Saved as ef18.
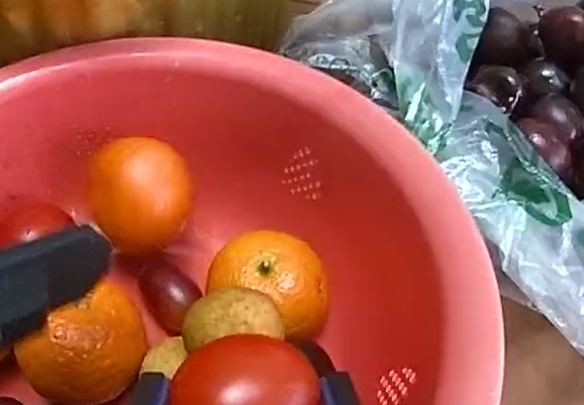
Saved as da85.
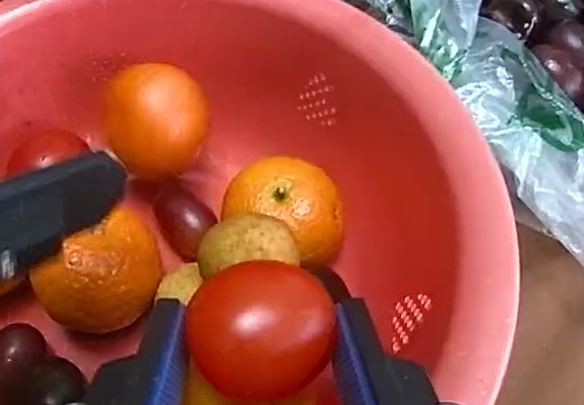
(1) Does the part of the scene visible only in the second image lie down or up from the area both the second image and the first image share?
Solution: Down.
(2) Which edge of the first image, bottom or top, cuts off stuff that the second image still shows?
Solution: Bottom.
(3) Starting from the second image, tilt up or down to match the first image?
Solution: Up.
